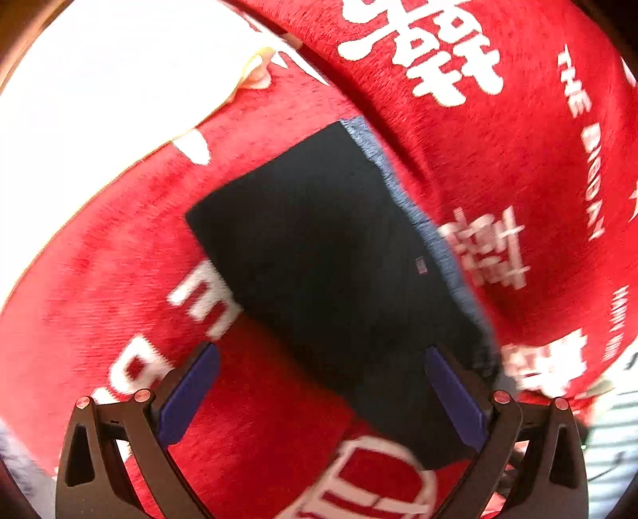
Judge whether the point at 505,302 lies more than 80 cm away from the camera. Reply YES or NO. NO
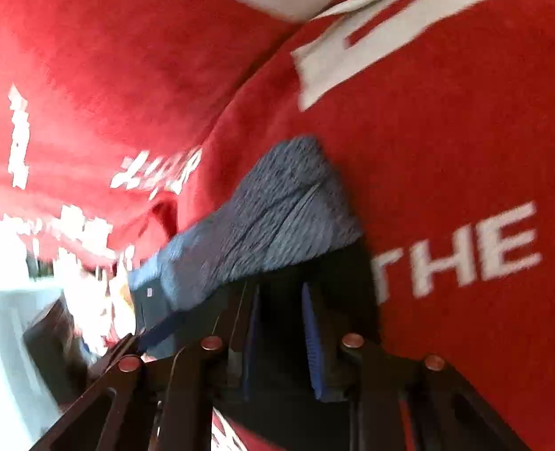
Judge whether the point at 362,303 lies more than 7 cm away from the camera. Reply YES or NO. YES
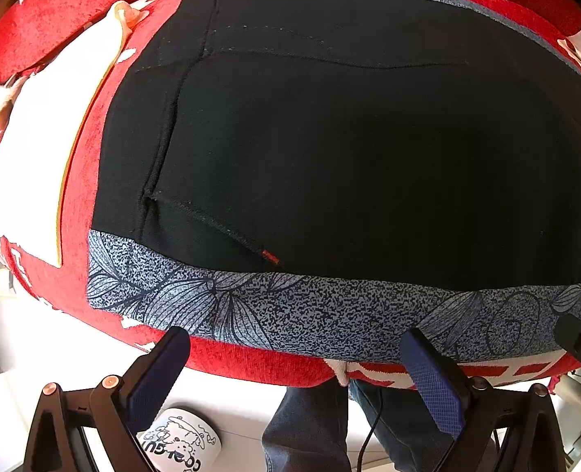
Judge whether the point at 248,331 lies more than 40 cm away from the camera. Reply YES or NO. NO
